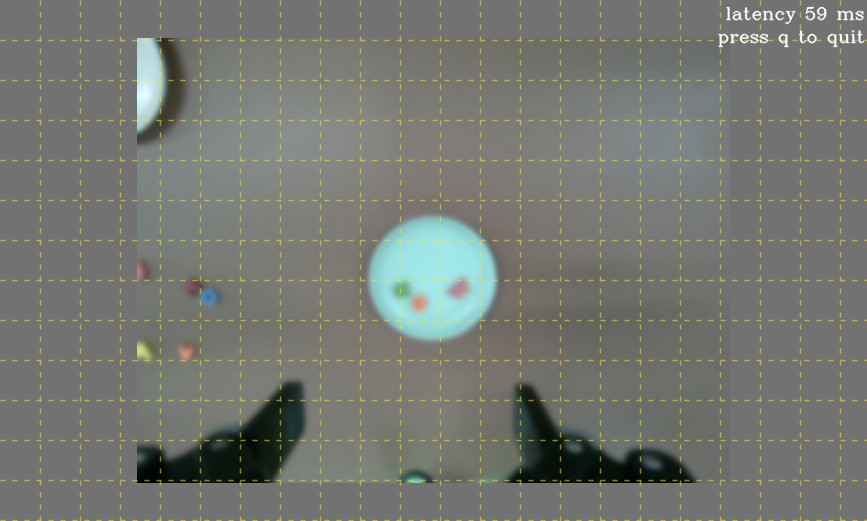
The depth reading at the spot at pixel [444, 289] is 58.5 cm.
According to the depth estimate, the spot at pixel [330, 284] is 59.2 cm from the camera.
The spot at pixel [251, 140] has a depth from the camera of 54.3 cm.
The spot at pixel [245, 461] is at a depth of 10.1 cm.
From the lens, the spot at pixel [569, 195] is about 55.4 cm away.
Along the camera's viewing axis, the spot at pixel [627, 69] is 51.3 cm out.
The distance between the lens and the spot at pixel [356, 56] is 51.4 cm.
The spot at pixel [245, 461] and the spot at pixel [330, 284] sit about 50.6 cm from each other.
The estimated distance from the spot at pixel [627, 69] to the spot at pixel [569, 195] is 19.2 cm.
